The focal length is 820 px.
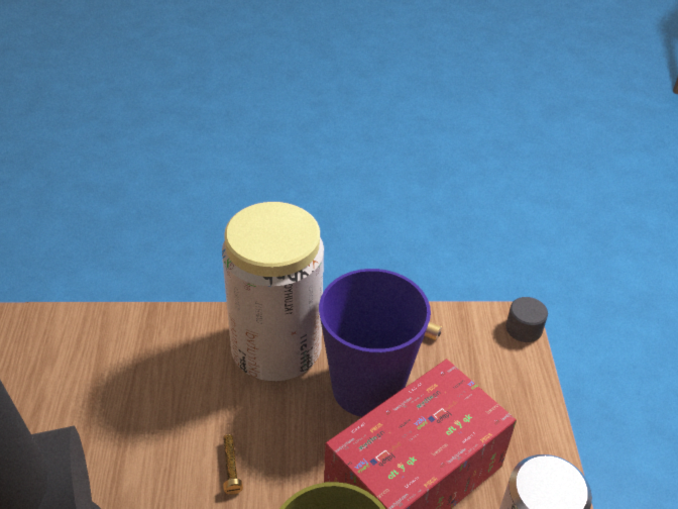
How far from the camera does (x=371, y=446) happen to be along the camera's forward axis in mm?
613

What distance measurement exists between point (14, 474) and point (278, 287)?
10.01 inches

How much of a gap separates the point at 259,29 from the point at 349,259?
3.261 feet

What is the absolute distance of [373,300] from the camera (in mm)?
711

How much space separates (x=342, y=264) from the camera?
1766 mm

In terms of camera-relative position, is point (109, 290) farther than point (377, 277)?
Yes

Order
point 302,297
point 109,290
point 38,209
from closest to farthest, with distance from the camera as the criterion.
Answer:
1. point 302,297
2. point 109,290
3. point 38,209

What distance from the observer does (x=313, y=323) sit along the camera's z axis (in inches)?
27.74

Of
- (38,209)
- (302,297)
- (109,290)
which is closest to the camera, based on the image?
(302,297)

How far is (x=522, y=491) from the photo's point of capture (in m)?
0.517

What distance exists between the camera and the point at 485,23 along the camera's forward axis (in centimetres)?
253.7

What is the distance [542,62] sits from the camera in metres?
2.387

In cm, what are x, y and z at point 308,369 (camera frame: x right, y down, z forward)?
(-2.8, 10.3, 74.1)

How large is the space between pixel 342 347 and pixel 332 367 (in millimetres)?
47

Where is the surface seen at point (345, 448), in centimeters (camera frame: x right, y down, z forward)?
(0.5, 14.4, 61.1)

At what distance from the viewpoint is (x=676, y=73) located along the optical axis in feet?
7.778

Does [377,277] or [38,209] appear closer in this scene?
[377,277]

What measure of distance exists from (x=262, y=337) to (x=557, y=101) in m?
1.757

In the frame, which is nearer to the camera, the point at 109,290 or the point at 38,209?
the point at 109,290

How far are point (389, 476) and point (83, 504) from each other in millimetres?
210

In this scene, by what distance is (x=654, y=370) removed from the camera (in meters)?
1.583

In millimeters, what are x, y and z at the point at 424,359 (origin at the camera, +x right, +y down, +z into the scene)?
(79, 97, 761)
